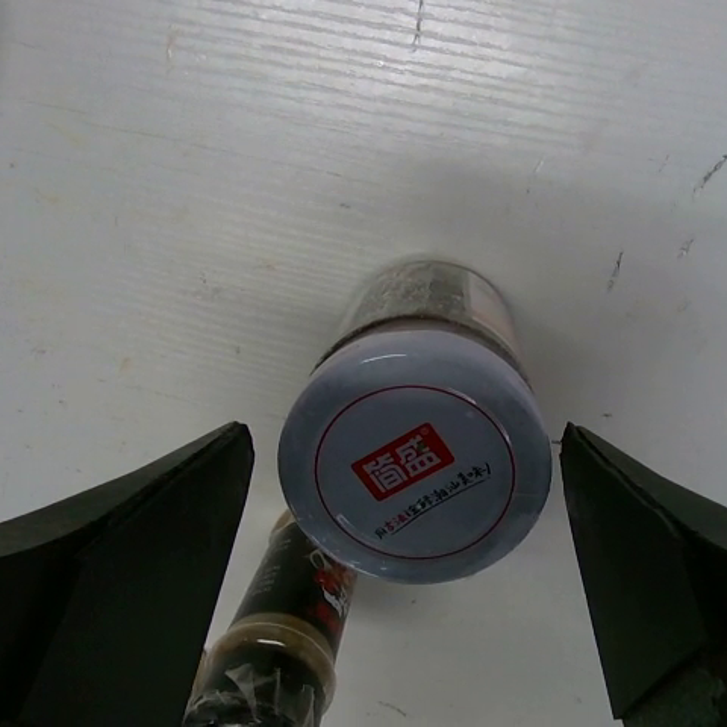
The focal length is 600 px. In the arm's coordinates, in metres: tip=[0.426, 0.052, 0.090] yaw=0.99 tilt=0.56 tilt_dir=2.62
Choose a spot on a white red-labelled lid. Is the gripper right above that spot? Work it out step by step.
White red-labelled lid: at (415, 453)
Going straight down, the gripper lands at: (405, 438)
Gap right in the picture ≈ 0.003 m
Gap up in the picture ≈ 0.006 m (as if seen from straight overhead; perspective puts the point's pixel below the landing spot)
Picture right, in the arm's axes = (cos(yaw), sin(yaw)) = (cos(0.99), sin(0.99)) = (0.549, 0.836)
Picture up, in the arm's axes = (-sin(yaw), cos(yaw)) = (-0.836, 0.549)
Move = gap right × picture right + gap up × picture up = 0.003 × (0.549, 0.836) + 0.006 × (-0.836, 0.549) = (-0.003, 0.006) m
Goal = tip + move = (0.426, 0.052) + (-0.003, 0.006) = (0.423, 0.058) m
Length of the move = √((-0.003)² + 0.006²) = 0.007 m
Lined up (within 0.02 m)? 0.007 < 0.02, so yes
